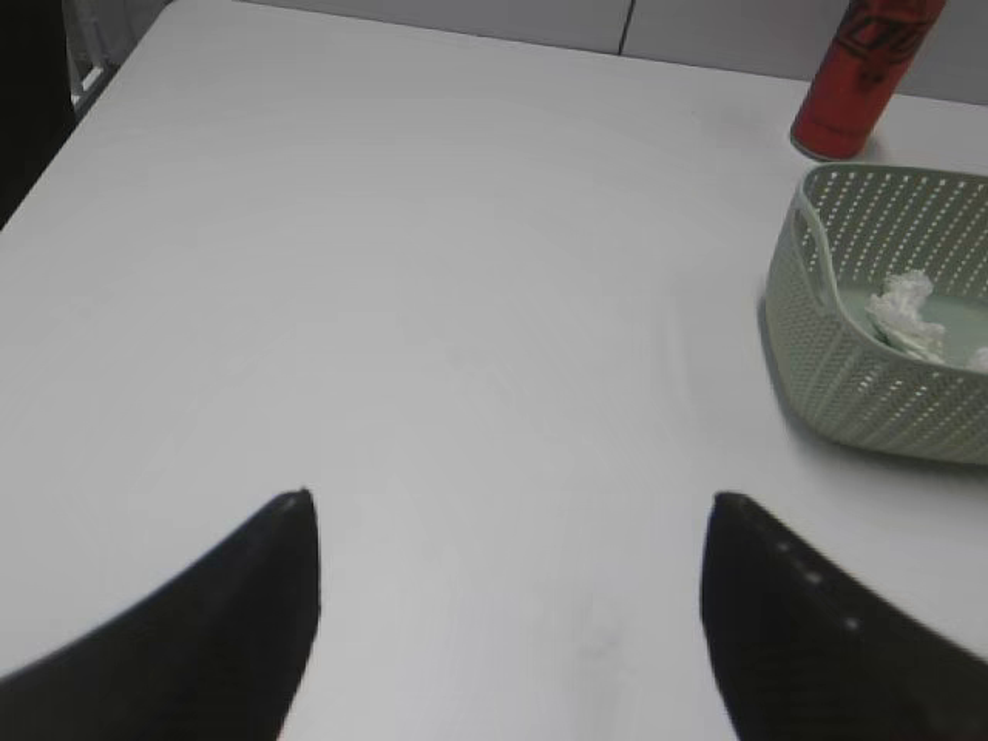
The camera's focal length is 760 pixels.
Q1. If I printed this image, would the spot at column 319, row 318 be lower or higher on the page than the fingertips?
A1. Higher.

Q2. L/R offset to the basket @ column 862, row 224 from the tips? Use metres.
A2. 0.212 metres right.

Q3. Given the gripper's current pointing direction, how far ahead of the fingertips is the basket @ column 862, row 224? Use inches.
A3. 13.8 inches.

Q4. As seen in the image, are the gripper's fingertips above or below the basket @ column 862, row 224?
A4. Below.

